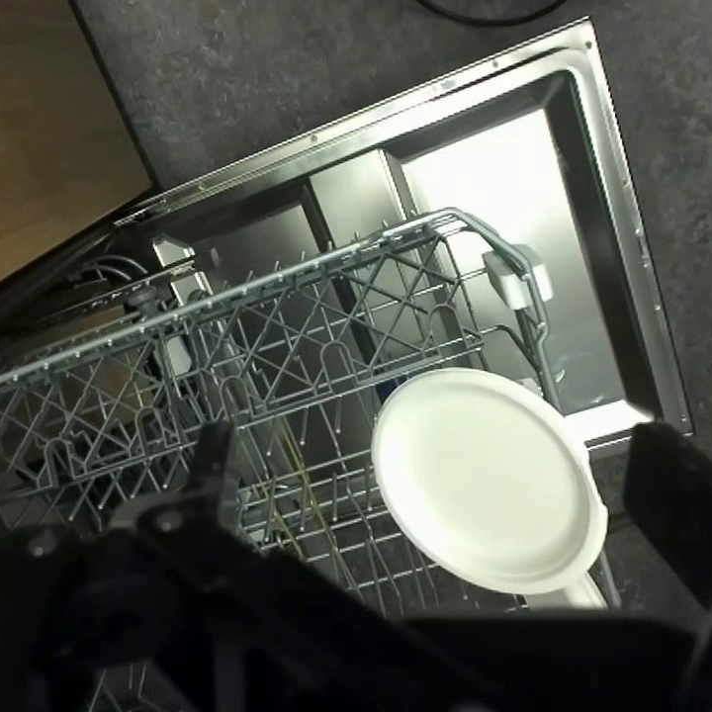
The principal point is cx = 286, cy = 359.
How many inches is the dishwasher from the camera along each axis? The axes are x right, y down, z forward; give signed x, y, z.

3.6, -3.1, 19.7

